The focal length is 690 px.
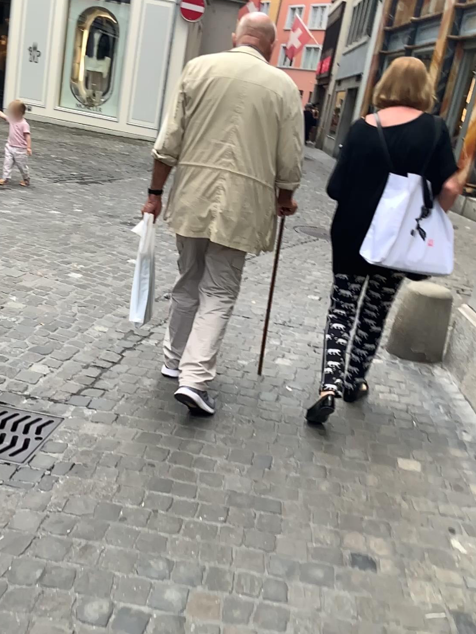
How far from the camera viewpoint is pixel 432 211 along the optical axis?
2854 mm

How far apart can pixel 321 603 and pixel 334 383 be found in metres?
1.15

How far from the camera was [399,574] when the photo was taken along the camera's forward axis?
2.14 meters

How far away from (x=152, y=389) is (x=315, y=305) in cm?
200

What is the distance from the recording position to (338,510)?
2435mm

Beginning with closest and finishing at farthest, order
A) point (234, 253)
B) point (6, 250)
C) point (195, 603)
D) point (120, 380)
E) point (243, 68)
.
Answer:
point (195, 603)
point (243, 68)
point (234, 253)
point (120, 380)
point (6, 250)

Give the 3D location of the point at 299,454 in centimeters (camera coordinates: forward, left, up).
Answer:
(277, -24, -55)

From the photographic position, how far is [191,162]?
9.14 feet

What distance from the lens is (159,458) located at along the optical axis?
8.56 ft

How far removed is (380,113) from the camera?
2.81m

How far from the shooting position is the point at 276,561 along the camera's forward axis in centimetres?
212

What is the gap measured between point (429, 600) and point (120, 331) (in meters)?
2.26

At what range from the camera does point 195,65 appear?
278cm

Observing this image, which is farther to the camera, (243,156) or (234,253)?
(234,253)

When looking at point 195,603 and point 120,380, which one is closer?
point 195,603

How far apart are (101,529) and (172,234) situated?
1279 mm

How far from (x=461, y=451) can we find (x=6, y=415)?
1907mm

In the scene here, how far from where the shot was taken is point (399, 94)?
110 inches

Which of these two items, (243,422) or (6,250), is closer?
(243,422)

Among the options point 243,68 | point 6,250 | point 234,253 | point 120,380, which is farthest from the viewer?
point 6,250

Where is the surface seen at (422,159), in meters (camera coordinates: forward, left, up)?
(2.78, -0.74, 0.64)

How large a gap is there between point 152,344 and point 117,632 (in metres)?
2.02

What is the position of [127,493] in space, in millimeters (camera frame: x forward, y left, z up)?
(2356, 378, -601)
